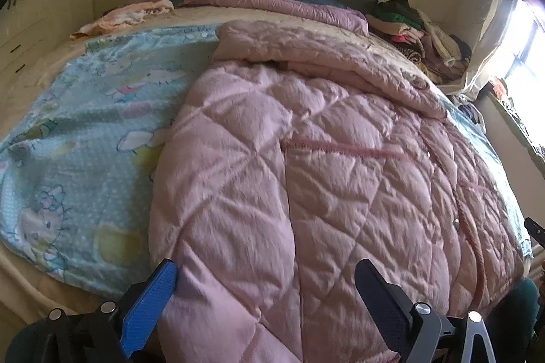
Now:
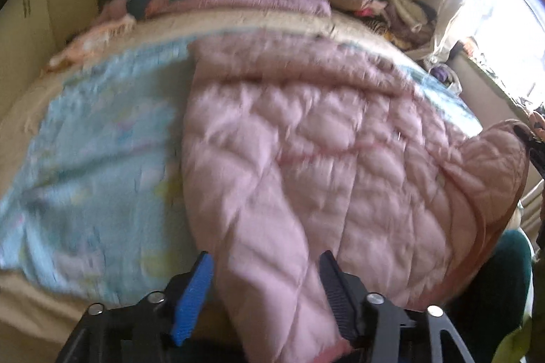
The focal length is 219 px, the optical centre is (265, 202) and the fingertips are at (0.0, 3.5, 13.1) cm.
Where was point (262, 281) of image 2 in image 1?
[211, 295]
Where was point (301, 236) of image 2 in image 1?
[289, 244]
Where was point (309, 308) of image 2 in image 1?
[270, 341]
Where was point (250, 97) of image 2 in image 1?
[269, 79]
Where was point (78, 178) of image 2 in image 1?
[67, 133]
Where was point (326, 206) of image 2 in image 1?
[336, 213]
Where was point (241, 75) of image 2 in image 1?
[265, 57]
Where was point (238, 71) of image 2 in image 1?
[263, 52]
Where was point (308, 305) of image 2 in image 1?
[269, 337]
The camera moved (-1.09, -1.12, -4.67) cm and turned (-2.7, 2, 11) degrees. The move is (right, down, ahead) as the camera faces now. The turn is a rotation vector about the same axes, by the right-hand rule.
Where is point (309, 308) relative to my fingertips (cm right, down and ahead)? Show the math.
Match in image 1: (270, 341)
Lens distortion: too large to triangulate
Estimated depth ~ 14.7 cm
Right of the camera ~ 3.3 cm
Down from the camera ~ 7.9 cm
Offset = (right, down, depth) - fingertips = (3.3, 7.9, 14.7) - (0.0, 3.5, 13.1) = (3.3, 4.4, 1.6) cm
If I closed now, would that point be between the fingertips? no
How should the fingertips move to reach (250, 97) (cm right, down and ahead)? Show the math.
Match in image 1: (269, 79)
Lens distortion: too large to triangulate
Estimated depth ~ 25.6 cm
Right of the camera ~ -1.8 cm
Down from the camera ~ -13.5 cm
Offset = (right, down, depth) - fingertips = (-1.8, -13.5, 25.6) - (0.0, 3.5, 13.1) = (-1.8, -17.0, 12.5) cm
If I closed now, would that point be between the fingertips? no
